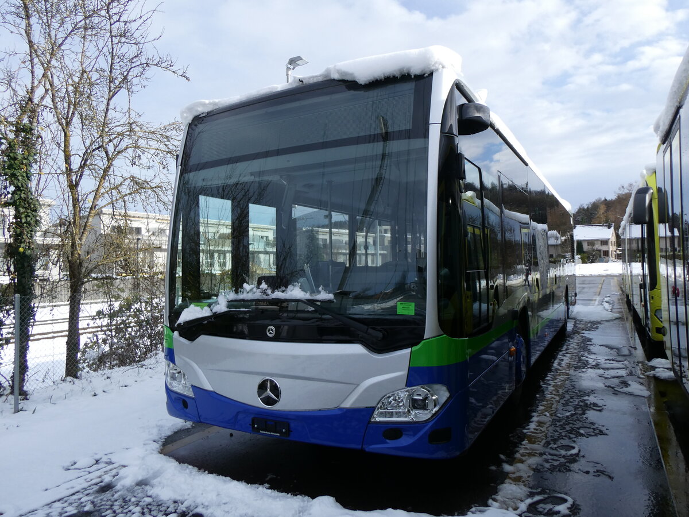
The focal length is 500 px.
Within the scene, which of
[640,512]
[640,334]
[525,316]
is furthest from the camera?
[640,334]

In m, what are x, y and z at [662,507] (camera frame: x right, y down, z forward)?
(2.26, 1.77, 3.54)

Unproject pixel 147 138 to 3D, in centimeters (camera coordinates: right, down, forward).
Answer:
(-363, -221, 917)

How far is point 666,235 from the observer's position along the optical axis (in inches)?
237

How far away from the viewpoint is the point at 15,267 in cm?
700

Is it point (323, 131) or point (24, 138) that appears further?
point (24, 138)

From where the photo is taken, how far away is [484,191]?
4488mm

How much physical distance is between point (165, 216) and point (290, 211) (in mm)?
7032

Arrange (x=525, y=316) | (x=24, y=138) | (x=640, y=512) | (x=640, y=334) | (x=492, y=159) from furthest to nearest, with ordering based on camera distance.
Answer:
(x=640, y=334) > (x=24, y=138) > (x=525, y=316) > (x=492, y=159) > (x=640, y=512)

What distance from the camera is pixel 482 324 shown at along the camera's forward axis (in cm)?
398

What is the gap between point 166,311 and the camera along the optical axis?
4.36 meters

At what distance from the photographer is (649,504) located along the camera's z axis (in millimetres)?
3602

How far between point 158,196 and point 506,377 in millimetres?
7290

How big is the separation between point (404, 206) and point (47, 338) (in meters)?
11.3

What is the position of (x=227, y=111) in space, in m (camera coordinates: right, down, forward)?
(-1.03, -1.29, 4.38)

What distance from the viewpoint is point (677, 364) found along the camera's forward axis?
5.64 meters

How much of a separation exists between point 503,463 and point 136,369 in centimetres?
638

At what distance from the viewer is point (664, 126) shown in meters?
5.65

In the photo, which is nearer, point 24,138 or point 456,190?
point 456,190

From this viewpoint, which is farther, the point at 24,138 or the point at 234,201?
the point at 24,138

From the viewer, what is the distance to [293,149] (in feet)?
12.8

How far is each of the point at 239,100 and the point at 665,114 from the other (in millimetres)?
4589

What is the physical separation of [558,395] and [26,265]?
24.8 ft
